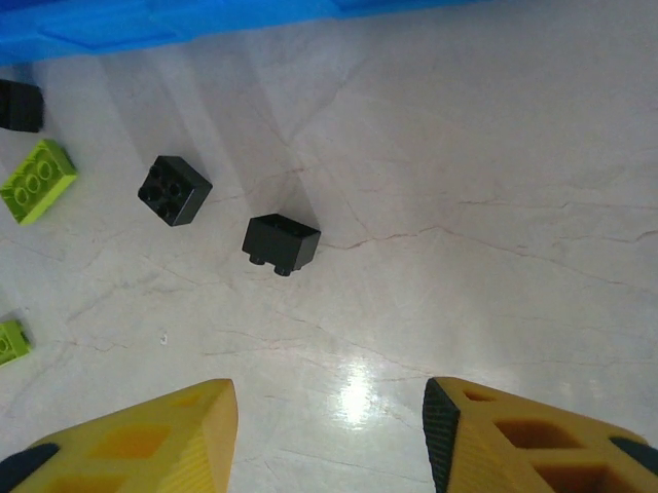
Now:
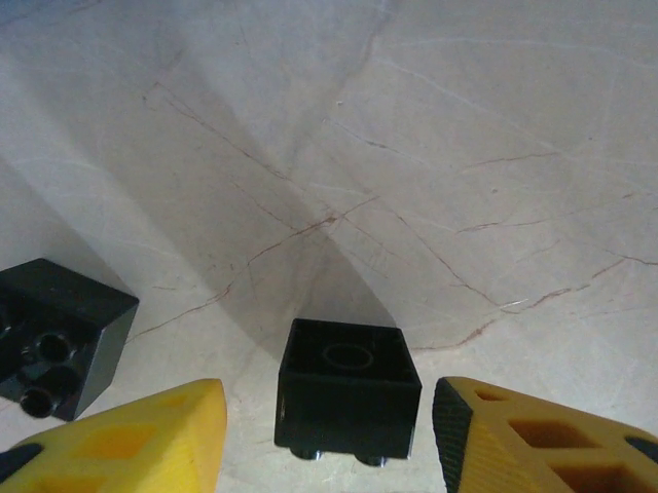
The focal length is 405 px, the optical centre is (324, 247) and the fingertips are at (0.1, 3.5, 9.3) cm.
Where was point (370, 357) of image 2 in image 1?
[295, 232]
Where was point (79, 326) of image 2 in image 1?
[185, 184]
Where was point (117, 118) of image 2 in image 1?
[225, 103]
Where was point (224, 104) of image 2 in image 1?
[269, 106]
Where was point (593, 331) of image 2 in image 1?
[415, 260]
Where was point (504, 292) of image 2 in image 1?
[374, 227]
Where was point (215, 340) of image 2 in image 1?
[239, 214]
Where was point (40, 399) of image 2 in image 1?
[164, 210]
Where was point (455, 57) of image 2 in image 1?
[371, 106]
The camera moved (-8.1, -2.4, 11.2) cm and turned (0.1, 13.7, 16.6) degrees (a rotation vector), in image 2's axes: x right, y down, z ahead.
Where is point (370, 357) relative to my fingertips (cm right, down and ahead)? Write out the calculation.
Same point in image 1: (295, 232)
Lens distortion: small
With the camera's turn undone = (295, 232) rotated by (-0.1, -13.7, -16.6) degrees = (192, 256)
Shift in x = 192 − 370 = -178 px
Pixels from centre = 192 − 324 = -132 px
Depth = (focal length × move right − pixels from centre × move ahead) ÷ shift = (405 × (-8.1) − (-132) × 11.2) ÷ (-178) = (-3280.5 − (-1478.4)) ÷ (-178) = -1802.1 ÷ (-178) = 10.1 cm
Right of the camera = (x − centre x) × depth ÷ focal length = (370 − 324) × 10.1 ÷ 405 = 1.1 cm
Down from the camera = (y − centre y) × depth ÷ focal length = (357 − 247) × 10.1 ÷ 405 = 2.7 cm
Offset = (right, down, depth) − fingertips = (1.1, 2.7, 10.1) − (0.1, 3.5, 9.3) = (1.0, -0.8, 0.8) cm
Between the fingers? maybe
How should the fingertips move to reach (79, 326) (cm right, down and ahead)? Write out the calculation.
Same point in image 1: (185, 184)
Lens distortion: small
With the camera's turn undone = (185, 184) rotated by (-0.1, -13.7, -16.6) degrees = (51, 240)
Shift in y = 240 − 326 = -86 px
Pixels from centre = 240 − 247 = -7 px
Depth = (focal length × move down − pixels from centre × move ahead) ÷ shift = (405 × (-2.4) − (-7) × 11.2) ÷ (-86) = (-972 − (-78.4)) ÷ (-86) = -893.6 ÷ (-86) = 10.4 cm
Right of the camera = (x − centre x) × depth ÷ focal length = (79 − 324) × 10.4 ÷ 405 = -6.3 cm
Down from the camera = (y − centre y) × depth ÷ focal length = (326 − 247) × 10.4 ÷ 405 = 2.0 cm
Offset = (right, down, depth) − fingertips = (-6.3, 2.0, 10.4) − (0.1, 3.5, 9.3) = (-6.4, -1.5, 1.1) cm
Between the fingers? no
